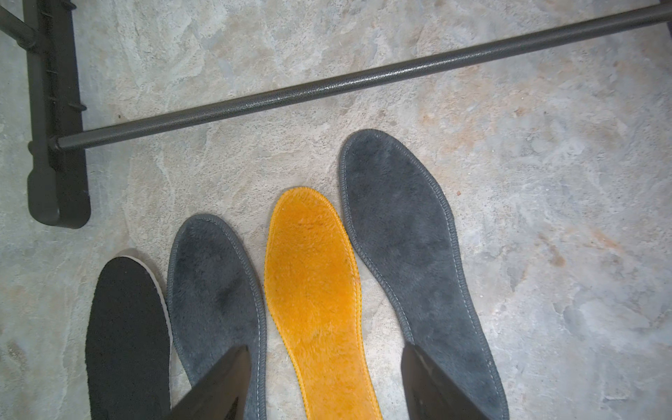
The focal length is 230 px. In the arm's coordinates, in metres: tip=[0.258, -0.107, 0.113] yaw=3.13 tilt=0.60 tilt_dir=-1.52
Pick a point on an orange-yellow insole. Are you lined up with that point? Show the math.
Orange-yellow insole: pixel (311, 276)
Spot straight below the gripper: (331, 301)
Error right in the image ~ -0.016 m
Error up in the image ~ 0.019 m
Image right, in the arm's axes = (cos(yaw), sin(yaw)) = (cos(3.13), sin(3.13)) = (-1.000, 0.012)
Image up, in the arm's axes = (-sin(yaw), cos(yaw)) = (-0.012, -1.000)
Move = error right * image right + error up * image up = -0.016 * (-1.000, 0.012) + 0.019 * (-0.012, -1.000) = (0.016, -0.019) m
New position = tip + move = (0.258, -0.107) + (0.016, -0.019) = (0.274, -0.126) m
Length of the move = sqrt(0.016**2 + (-0.019)**2) = 0.025 m
Lined up (within 0.02 m)? 0.025 >= 0.02, so no
